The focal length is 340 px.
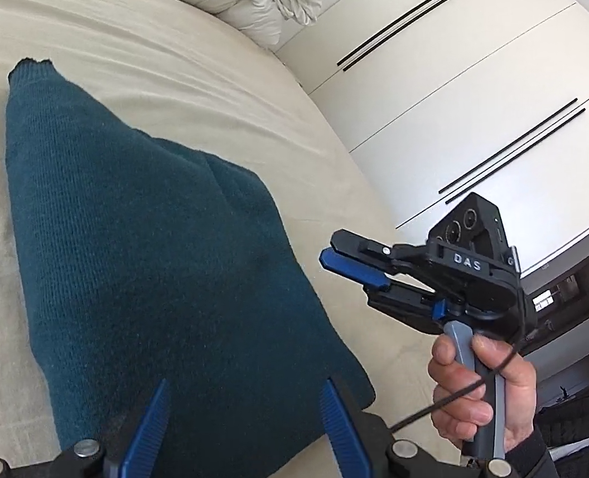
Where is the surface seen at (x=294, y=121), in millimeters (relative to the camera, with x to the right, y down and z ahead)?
(6, -269, 749)

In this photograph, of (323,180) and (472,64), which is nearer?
(323,180)

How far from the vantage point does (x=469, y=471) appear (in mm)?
66

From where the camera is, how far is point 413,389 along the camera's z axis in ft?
1.508

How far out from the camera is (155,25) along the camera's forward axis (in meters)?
0.519

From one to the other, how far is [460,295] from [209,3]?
1105 millimetres

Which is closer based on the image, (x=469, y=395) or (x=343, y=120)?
(x=469, y=395)

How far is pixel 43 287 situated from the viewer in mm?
118

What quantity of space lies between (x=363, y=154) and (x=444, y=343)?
1.651m

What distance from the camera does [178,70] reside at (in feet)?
1.493

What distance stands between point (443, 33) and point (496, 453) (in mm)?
2005

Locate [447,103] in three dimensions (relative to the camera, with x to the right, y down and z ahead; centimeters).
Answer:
(78.7, -70.1, 151.5)

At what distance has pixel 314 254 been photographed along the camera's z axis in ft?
1.407

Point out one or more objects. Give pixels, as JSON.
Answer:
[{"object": "dark teal knitted garment", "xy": [131, 264]}]

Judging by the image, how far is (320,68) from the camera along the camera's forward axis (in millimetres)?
1944

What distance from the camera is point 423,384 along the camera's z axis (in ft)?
1.645

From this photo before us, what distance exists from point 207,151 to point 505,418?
390mm

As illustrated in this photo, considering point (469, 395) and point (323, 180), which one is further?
point (323, 180)
